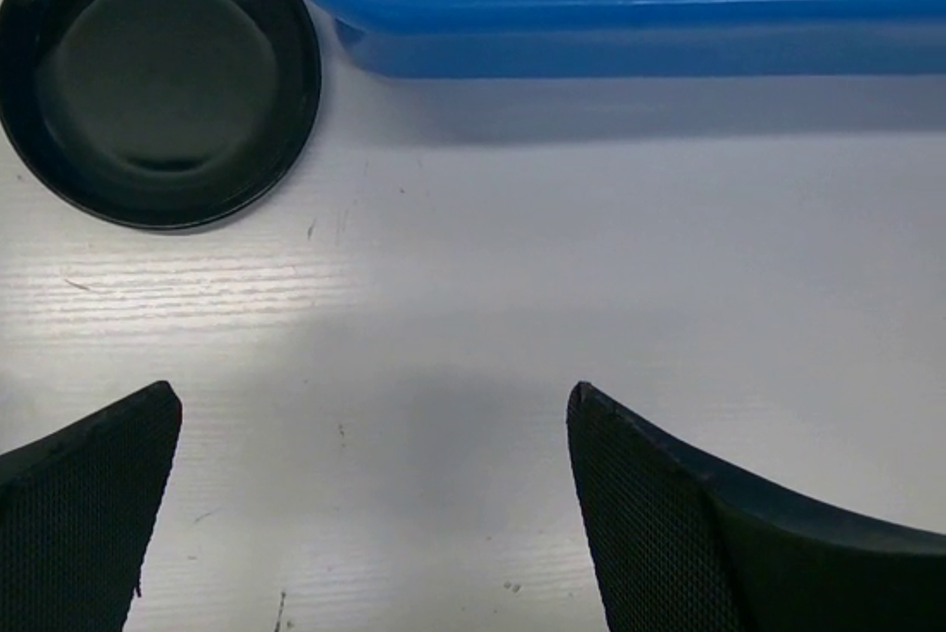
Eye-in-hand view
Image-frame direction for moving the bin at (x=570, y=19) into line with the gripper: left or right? Left.
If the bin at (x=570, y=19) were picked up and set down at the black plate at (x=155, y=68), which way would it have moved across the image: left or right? Left.
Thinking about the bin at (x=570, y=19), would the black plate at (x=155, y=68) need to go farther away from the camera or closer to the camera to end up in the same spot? Closer.
